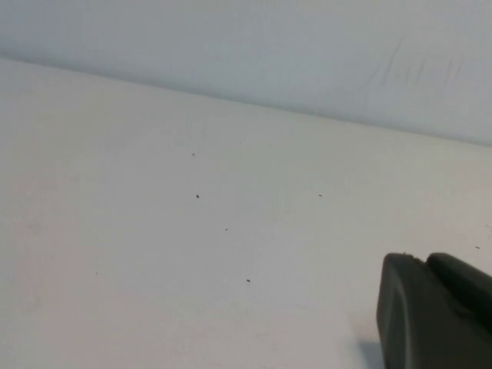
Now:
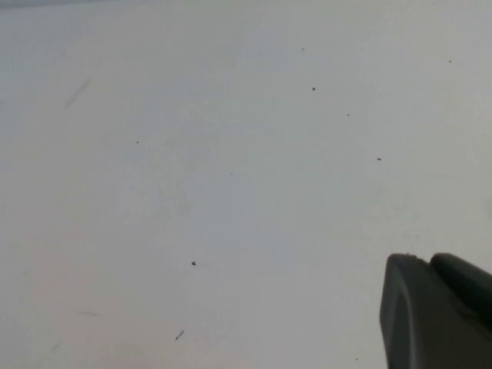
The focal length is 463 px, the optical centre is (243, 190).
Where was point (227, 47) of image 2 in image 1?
[118, 156]
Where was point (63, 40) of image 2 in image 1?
out of view
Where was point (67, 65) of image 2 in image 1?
out of view
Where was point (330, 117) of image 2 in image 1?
[207, 247]
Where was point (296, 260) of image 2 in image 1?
out of view
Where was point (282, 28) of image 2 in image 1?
[175, 150]
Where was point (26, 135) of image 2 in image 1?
out of view
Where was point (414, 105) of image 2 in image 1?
[283, 249]
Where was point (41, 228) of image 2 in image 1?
out of view
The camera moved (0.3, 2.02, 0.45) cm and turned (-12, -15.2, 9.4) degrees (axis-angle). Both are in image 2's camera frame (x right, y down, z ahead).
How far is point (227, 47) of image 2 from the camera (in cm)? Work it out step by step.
Same point in image 1: (118, 156)
Lens distortion: small
Without the rotation = (118, 156) rotated by (12, 15.2, -9.4) degrees = (230, 70)
Parallax in y = 70 - 47 = 23 px
Pixels from centre = 70 - 190 = -120 px
Depth = (focal length * move down - pixels from centre * move ahead) / parallax = (463 * 2.02 - (-120) * 0.45) / 23 = (935.26 - (-54)) / 23 = 989.26 / 23 = 43.0 cm
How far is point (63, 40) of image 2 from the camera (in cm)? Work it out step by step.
Same point in image 1: out of view, so can't triangulate
Depth ≈ 48.5 cm
